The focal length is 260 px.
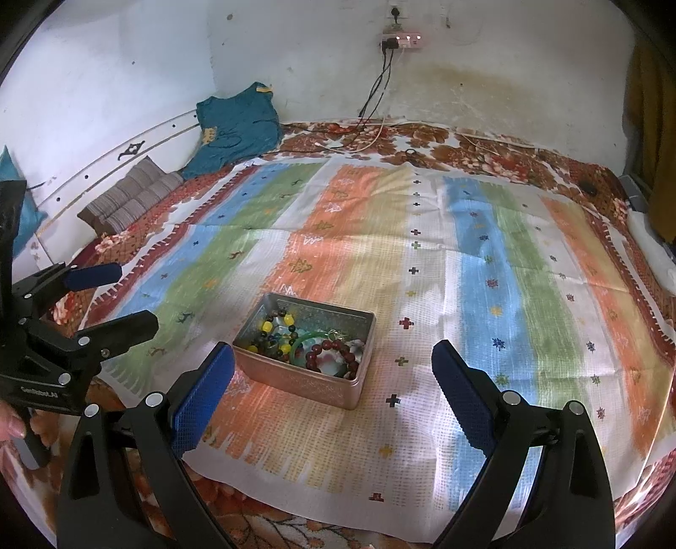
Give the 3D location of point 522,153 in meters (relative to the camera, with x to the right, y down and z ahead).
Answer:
(0.723, -0.479, 0.740)

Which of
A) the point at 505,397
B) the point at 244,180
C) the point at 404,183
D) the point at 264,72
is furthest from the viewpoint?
the point at 264,72

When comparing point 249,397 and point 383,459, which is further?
point 249,397

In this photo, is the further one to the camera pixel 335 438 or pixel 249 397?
pixel 249 397

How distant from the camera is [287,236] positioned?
49.0 centimetres

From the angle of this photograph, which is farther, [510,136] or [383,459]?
[510,136]

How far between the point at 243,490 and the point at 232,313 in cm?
25.1

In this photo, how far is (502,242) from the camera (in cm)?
45.2

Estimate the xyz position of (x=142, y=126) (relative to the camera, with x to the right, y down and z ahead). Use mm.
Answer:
(-824, -633, 726)

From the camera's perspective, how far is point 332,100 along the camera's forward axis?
38.35 inches

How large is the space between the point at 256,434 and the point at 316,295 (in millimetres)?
222

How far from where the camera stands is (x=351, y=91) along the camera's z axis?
0.919 meters

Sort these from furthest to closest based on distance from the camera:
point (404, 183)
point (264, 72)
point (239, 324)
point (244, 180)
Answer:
point (264, 72) > point (244, 180) > point (404, 183) > point (239, 324)

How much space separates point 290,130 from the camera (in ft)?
3.364

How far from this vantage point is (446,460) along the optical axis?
19.9 centimetres

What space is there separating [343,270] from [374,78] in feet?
3.046

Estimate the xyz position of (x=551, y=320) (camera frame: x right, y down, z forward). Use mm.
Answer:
(348, 72, 313)

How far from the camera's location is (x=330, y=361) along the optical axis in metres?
0.303

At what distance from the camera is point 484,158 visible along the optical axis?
76.2 centimetres

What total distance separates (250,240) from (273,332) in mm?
240

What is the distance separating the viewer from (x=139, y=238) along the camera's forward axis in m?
0.562

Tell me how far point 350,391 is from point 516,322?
0.920ft

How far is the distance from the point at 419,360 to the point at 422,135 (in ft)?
2.969
